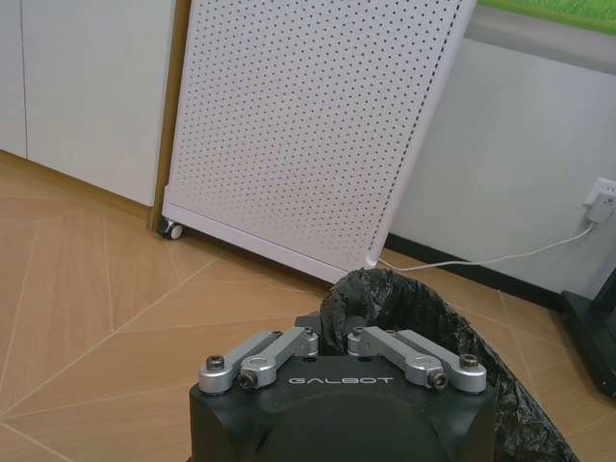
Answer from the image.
How far is the spot at (16, 296) from me, looking through this camera? Answer: 26.8 inches
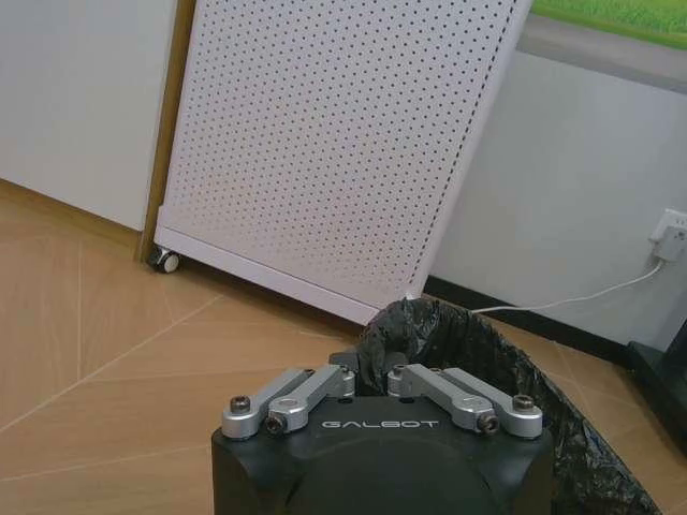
How far is the spot at (116, 202) from me, looking through this camera? Answer: 34.5 inches
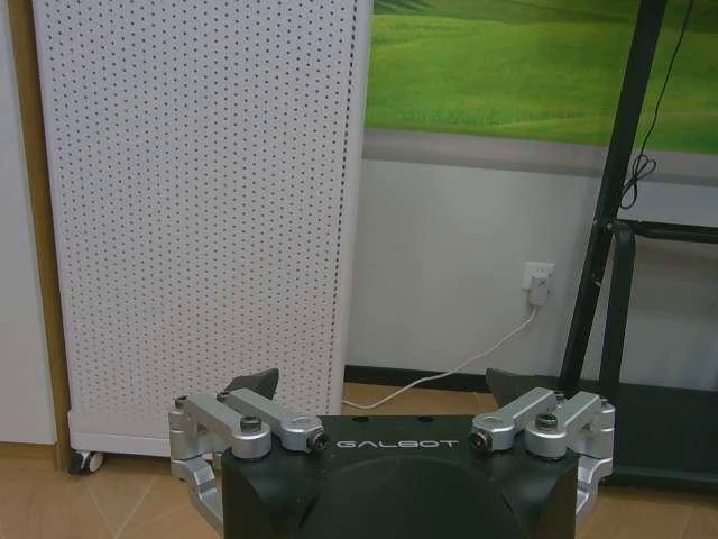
How far is the spot at (350, 142) from me, looking through this camera? Answer: 30.4 inches
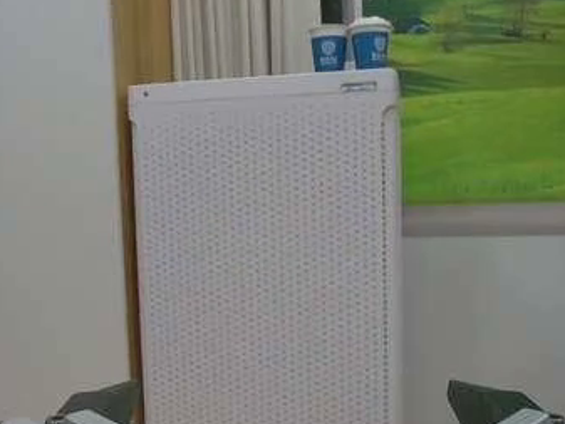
How far is the spot at (205, 185) from me, looking through this camera? Answer: 54.3 inches
